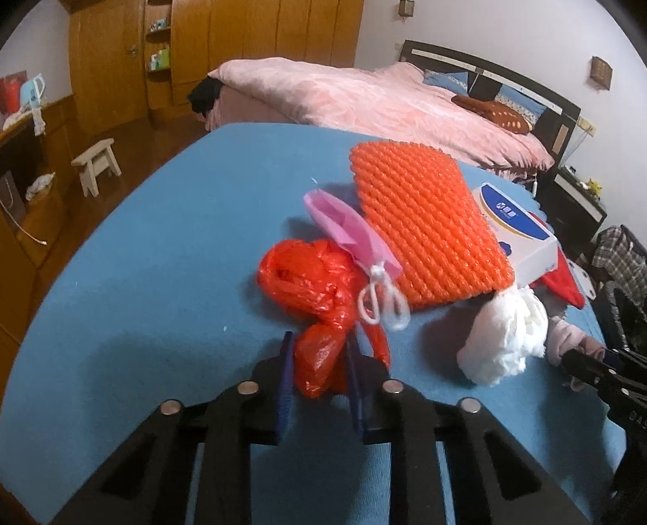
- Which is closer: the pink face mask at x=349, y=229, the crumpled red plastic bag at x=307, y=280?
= crumpled red plastic bag
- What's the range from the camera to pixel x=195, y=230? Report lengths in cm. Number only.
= 19
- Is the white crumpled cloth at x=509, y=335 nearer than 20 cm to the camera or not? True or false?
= true
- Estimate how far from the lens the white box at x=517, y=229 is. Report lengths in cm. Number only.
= 15
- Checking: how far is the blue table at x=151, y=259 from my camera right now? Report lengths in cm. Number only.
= 16
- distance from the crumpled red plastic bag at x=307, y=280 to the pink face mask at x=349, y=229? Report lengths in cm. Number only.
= 5
